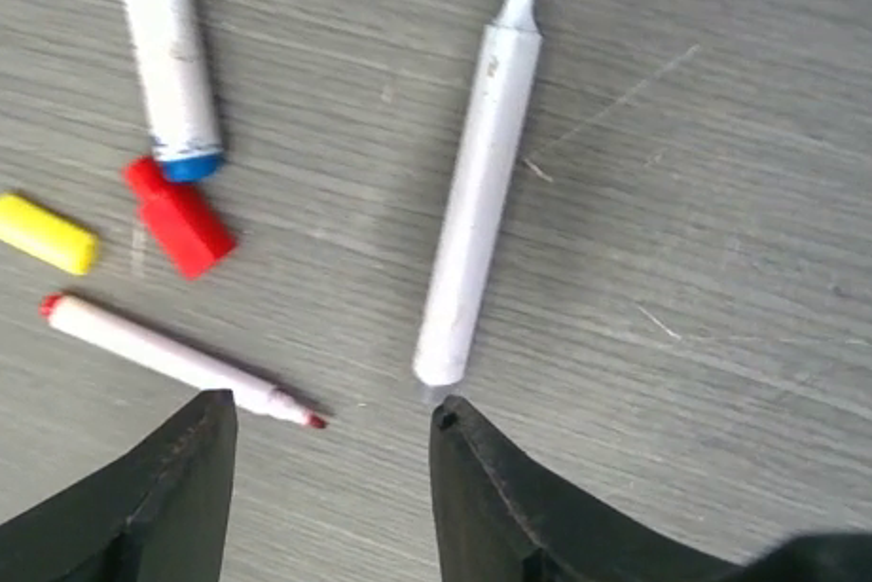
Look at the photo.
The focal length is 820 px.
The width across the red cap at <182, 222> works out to 1.6 centimetres.
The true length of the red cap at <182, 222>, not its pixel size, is 3.3 centimetres.
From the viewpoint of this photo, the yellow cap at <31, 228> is 22.4 centimetres away.
